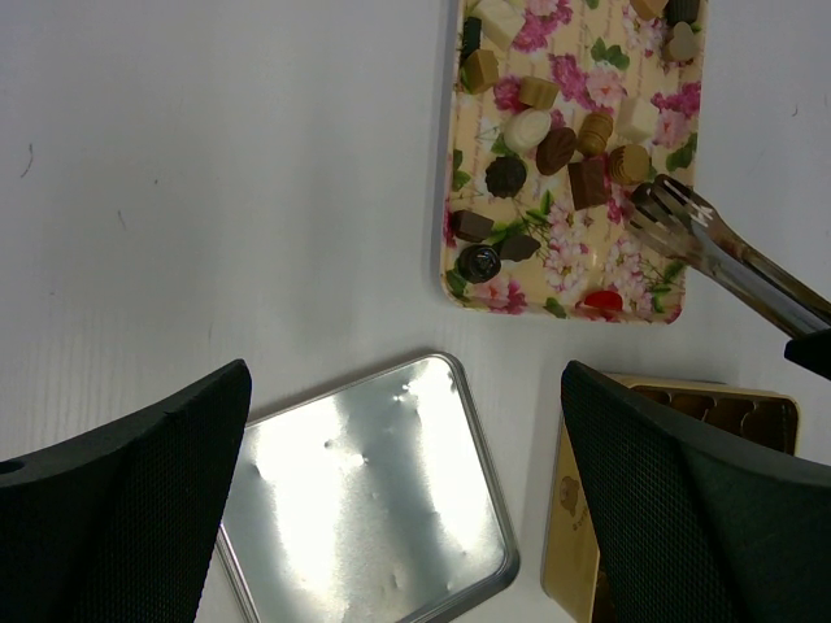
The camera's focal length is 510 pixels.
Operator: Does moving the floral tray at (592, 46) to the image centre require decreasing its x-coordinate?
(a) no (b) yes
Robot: b
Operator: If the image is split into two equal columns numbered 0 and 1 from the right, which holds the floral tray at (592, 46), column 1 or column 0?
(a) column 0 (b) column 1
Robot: a
